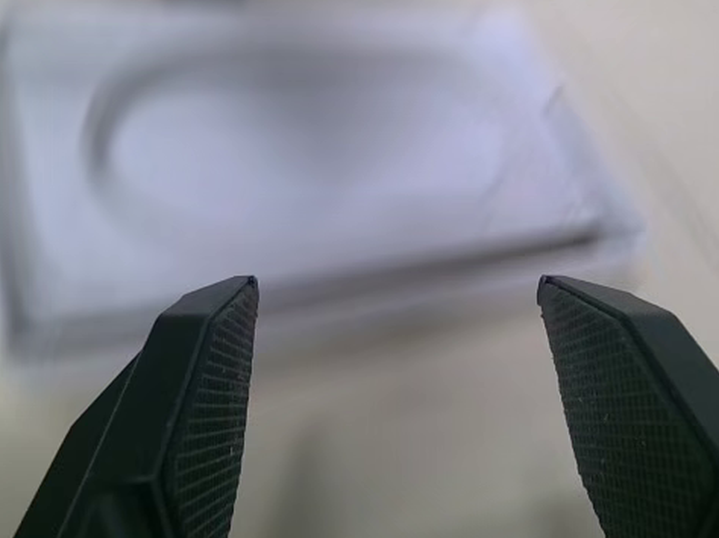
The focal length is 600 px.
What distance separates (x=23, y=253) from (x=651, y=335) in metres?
0.14

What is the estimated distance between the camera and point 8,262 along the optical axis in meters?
0.14

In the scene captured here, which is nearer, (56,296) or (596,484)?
(596,484)

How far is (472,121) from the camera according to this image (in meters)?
0.23

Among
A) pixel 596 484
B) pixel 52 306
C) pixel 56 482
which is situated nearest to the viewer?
pixel 56 482

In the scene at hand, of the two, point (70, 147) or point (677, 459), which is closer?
point (677, 459)

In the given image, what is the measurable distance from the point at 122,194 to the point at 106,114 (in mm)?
31

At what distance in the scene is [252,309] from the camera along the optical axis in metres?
0.10

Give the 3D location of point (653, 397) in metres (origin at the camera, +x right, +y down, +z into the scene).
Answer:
(0.033, 0.014, 0.067)

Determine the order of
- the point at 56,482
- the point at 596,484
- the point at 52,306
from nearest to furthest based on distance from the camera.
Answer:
the point at 56,482 < the point at 596,484 < the point at 52,306

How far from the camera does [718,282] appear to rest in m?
0.23

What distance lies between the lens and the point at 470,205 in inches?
8.06

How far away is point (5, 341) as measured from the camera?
0.13 metres

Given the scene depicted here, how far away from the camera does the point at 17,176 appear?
157 millimetres

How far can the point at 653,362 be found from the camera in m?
0.07

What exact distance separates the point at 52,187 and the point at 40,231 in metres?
0.01

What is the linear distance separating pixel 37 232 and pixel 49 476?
4.28 inches

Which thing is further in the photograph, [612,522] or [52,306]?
[52,306]

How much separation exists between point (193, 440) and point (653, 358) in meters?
0.05

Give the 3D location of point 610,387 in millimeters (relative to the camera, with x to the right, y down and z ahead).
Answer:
(32, 15, 77)

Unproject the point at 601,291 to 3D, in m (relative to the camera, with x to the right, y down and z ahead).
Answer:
(0.036, 0.003, 0.089)

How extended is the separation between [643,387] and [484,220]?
13.6cm

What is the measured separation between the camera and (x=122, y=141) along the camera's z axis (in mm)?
176
